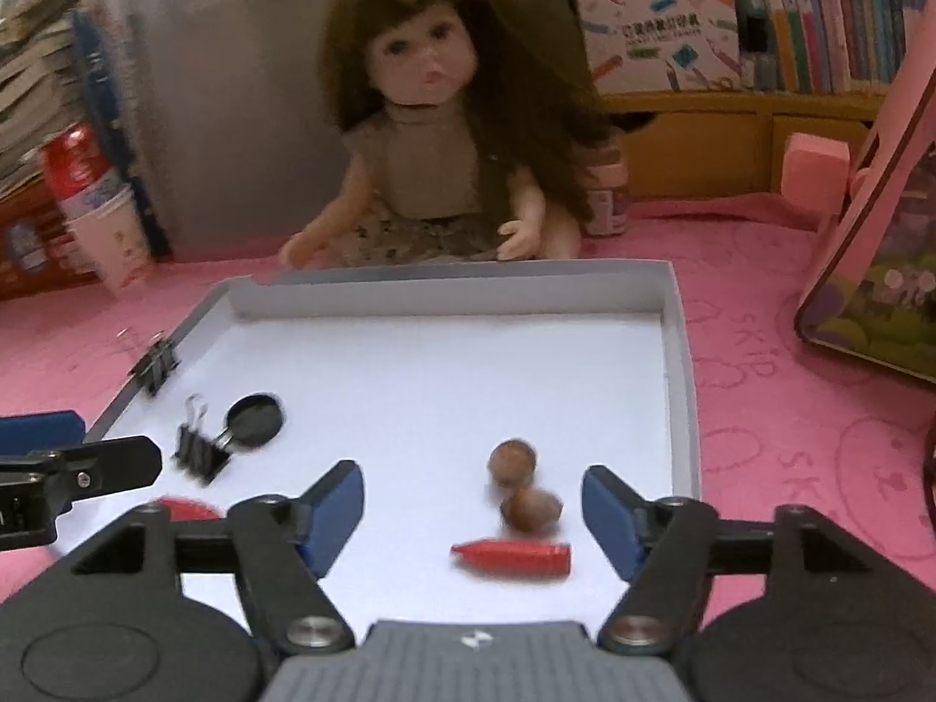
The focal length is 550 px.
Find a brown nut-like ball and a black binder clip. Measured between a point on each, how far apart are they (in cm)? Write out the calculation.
Brown nut-like ball: pixel (511, 464), depth ≈ 22.0 cm
Black binder clip: pixel (198, 455), depth ≈ 25.4 cm
Gap in the image plane ≈ 15.7 cm
Depth gap = 25.4 − 22.0 = 3.4 cm
Total distance = √(gap in the image plane² + depth gap²) = √(15.7² + 3.4²) = 16.1 cm
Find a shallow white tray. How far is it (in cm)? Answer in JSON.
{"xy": [403, 374], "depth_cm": 29.7}
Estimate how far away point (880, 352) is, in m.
0.228
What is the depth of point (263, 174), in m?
0.451
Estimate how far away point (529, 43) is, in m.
0.303
